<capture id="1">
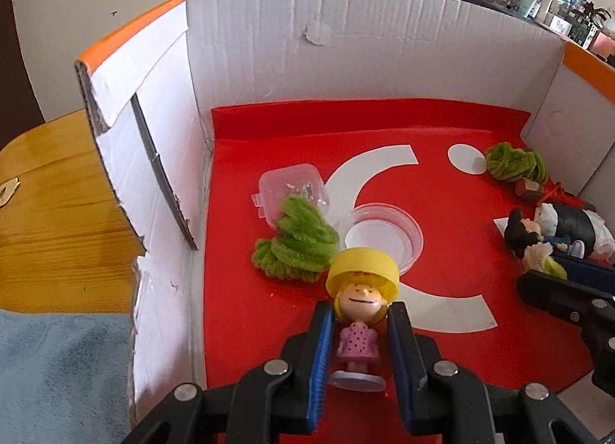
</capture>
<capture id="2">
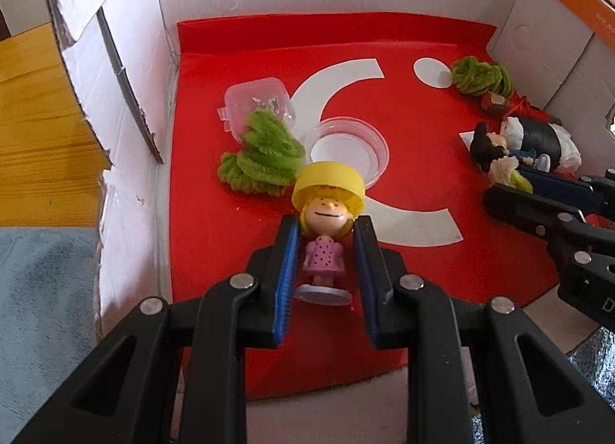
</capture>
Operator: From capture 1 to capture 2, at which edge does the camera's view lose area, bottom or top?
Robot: top
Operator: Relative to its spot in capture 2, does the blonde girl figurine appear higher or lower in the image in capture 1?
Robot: lower
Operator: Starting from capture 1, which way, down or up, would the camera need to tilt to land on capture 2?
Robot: down
